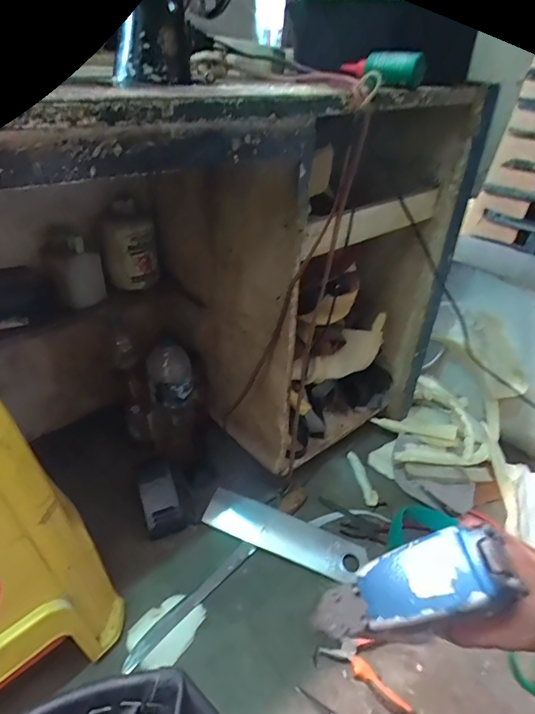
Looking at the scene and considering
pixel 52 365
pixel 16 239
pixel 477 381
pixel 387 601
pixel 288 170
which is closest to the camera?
pixel 387 601

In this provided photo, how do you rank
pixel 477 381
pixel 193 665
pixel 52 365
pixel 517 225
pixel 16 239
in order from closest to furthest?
pixel 193 665 → pixel 16 239 → pixel 52 365 → pixel 477 381 → pixel 517 225

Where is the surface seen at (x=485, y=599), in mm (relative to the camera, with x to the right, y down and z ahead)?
(123, 137, 252)

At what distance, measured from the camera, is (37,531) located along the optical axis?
0.523 m

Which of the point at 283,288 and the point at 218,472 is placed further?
the point at 218,472

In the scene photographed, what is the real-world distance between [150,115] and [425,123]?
0.394 metres

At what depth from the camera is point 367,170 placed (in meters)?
0.590

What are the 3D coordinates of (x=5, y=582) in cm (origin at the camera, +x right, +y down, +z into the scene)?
(-30.0, 25.8, 51.1)

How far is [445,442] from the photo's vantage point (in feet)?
3.419

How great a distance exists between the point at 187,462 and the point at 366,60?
2.514 feet

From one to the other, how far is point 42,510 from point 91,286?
0.409 meters

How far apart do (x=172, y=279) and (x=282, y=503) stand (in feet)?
1.656

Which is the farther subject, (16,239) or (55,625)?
(16,239)

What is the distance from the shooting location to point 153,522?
805 millimetres

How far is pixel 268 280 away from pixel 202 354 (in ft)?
1.007

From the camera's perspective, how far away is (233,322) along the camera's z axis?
811 millimetres

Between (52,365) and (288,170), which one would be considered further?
(52,365)

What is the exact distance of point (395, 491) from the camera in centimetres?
94.0

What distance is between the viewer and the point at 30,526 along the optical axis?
51.2cm

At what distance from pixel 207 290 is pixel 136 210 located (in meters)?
0.189

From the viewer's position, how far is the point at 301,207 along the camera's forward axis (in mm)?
582

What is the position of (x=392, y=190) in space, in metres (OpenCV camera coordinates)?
(0.162, -0.217, 0.581)

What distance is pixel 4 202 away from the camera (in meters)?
0.745
